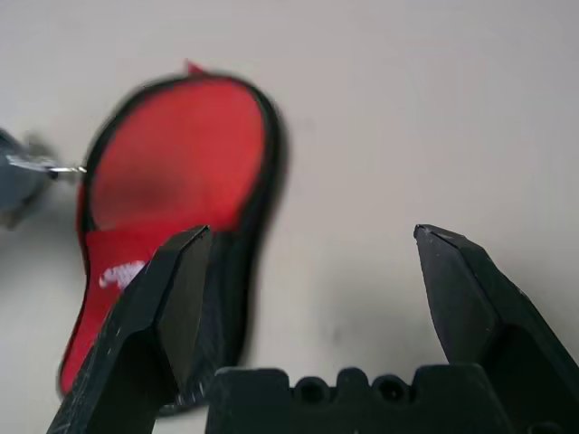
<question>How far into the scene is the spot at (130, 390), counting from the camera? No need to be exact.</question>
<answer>About 7 centimeters</answer>
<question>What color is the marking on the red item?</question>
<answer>White</answer>
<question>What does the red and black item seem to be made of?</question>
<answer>Fabric</answer>
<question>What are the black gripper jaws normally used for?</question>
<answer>Grasping and holding objects</answer>
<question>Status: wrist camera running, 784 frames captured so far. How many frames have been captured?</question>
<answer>The wrist camera has captured 784 frames so far.</answer>
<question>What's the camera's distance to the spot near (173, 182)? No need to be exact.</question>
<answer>About 29 centimeters</answer>
